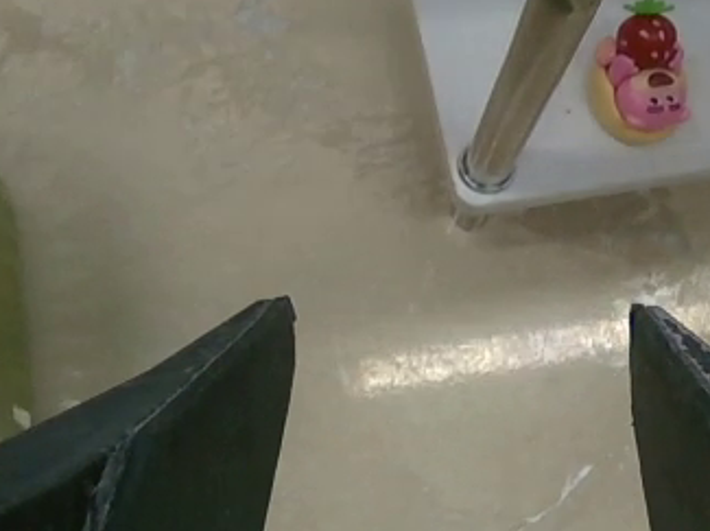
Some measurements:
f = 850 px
Camera distance of the spot at pixel (293,9)?
Answer: About 532mm.
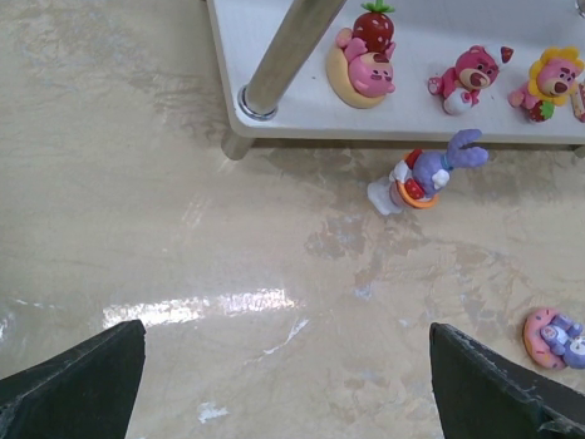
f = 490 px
Camera distance of the spot at pixel (485,58)?
Answer: About 402mm.
